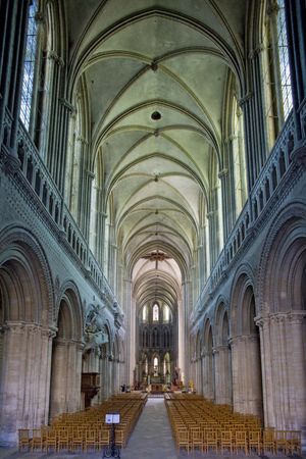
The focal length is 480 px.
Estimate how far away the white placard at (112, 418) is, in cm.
1189.1
